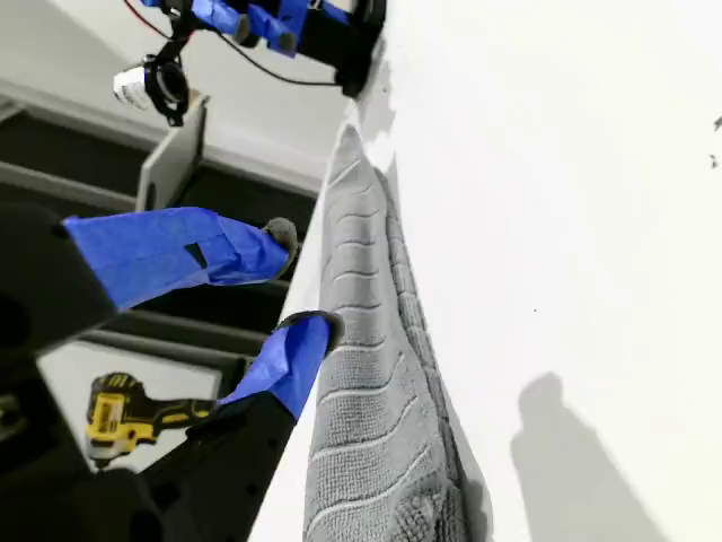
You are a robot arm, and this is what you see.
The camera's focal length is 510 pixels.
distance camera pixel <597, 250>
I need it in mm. Maybe 141 mm.
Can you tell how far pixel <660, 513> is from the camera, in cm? Roughly 10.4 cm from the viewpoint.
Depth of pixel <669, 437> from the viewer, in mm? The camera is 106 mm from pixel <669, 437>.
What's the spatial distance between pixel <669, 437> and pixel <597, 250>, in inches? Looks like 2.1 in.
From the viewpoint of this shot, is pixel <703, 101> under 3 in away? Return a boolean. False
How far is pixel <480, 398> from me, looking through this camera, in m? Around 0.186 m.
